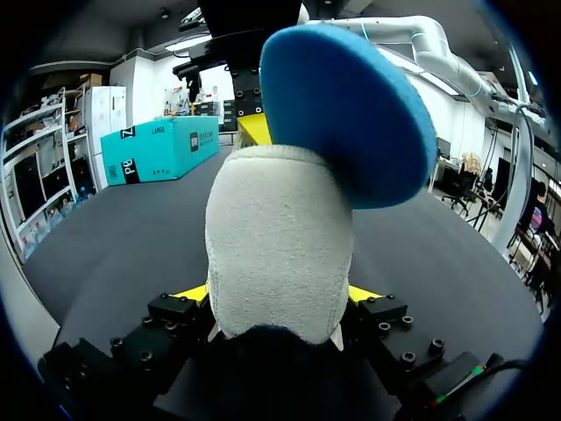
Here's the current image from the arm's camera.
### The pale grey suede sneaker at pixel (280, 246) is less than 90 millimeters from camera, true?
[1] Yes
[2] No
1

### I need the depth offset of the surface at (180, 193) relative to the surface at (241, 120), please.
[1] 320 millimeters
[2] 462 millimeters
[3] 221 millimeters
3

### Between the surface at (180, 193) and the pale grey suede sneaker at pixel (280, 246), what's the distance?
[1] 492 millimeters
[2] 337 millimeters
2

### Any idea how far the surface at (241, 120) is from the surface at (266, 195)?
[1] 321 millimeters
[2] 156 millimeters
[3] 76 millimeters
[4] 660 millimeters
3

